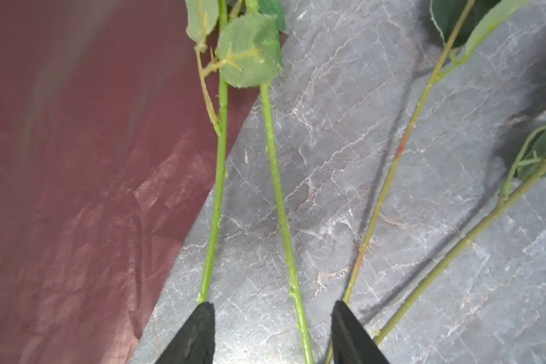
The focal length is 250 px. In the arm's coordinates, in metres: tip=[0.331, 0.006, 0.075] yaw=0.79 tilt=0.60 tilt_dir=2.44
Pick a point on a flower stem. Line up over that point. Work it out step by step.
Flower stem: at (434, 78)
Going straight down, the gripper lands at: (275, 276)
Error right in the picture ≈ 0.097 m
Error up in the picture ≈ 0.113 m
Picture right, in the arm's axes = (cos(yaw), sin(yaw)) = (cos(0.79), sin(0.79)) = (0.704, 0.710)
Picture up, in the arm's axes = (-sin(yaw), cos(yaw)) = (-0.710, 0.704)
Move = error right * picture right + error up * picture up = 0.097 * (0.704, 0.710) + 0.113 * (-0.710, 0.704) = (-0.012, 0.148) m
Goal = tip + move = (0.331, 0.006) + (-0.012, 0.148) = (0.319, 0.154) m
Distance to move = sqrt((-0.012)^2 + 0.148^2) = 0.148 m
Lined up already (within 0.02 m)? 0.148 >= 0.02, so no
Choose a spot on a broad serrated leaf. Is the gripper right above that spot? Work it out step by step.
Broad serrated leaf: at (247, 46)
Going straight down, the gripper lands at: (275, 276)
Error right in the picture ≈ -0.014 m
Error up in the picture ≈ 0.124 m
Picture right, in the arm's axes = (cos(yaw), sin(yaw)) = (cos(0.79), sin(0.79)) = (0.704, 0.710)
Picture up, in the arm's axes = (-sin(yaw), cos(yaw)) = (-0.710, 0.704)
Move = error right * picture right + error up * picture up = -0.014 * (0.704, 0.710) + 0.124 * (-0.710, 0.704) = (-0.098, 0.077) m
Goal = tip + move = (0.331, 0.006) + (-0.098, 0.077) = (0.233, 0.083) m
Distance to move = sqrt((-0.098)^2 + 0.077^2) = 0.125 m
Lined up (within 0.02 m)? 0.125 >= 0.02, so no
